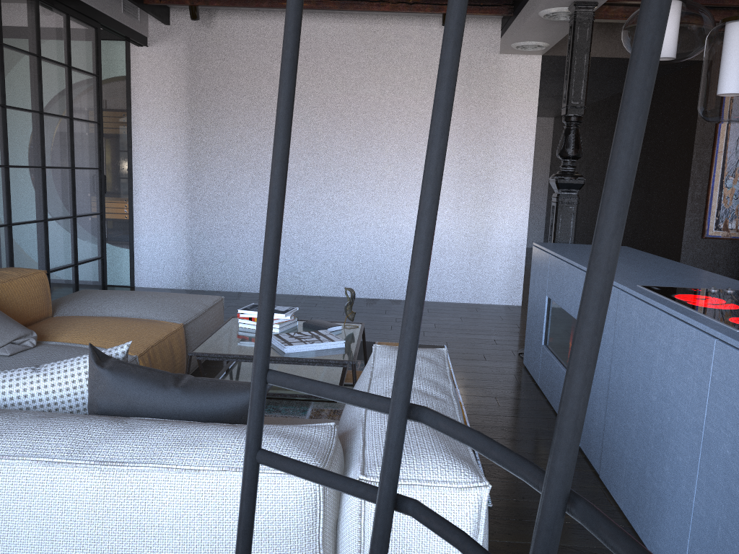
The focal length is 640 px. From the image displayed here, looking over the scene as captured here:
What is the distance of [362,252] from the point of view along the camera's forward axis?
6419mm

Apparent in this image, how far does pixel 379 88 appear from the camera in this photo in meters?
6.16

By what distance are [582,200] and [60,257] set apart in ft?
24.6

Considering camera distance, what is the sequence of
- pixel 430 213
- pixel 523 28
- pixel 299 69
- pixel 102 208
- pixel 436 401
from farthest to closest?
1. pixel 299 69
2. pixel 102 208
3. pixel 523 28
4. pixel 436 401
5. pixel 430 213

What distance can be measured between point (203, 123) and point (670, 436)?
5373 millimetres

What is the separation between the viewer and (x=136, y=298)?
13.2 ft

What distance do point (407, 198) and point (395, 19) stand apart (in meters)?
1.68

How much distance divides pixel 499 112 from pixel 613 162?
6186 millimetres

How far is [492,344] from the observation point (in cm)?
487

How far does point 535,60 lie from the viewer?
6.05m

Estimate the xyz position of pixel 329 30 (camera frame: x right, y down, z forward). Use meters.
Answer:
(-0.38, -2.38, 6.09)

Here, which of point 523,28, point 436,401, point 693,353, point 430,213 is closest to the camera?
point 430,213

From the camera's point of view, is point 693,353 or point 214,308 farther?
point 214,308

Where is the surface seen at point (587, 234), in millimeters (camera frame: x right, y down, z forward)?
(3193, -689, 9360)

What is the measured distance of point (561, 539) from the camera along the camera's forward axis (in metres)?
2.24

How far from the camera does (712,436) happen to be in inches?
70.0

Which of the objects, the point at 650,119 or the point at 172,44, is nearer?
the point at 172,44

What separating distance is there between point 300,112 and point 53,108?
2.32 m

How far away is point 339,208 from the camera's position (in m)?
6.36

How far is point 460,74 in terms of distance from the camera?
6100 mm

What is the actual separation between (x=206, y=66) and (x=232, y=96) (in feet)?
1.22

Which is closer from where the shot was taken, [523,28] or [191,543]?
[191,543]

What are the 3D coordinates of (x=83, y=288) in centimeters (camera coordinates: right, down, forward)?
(-232, 6, 519)
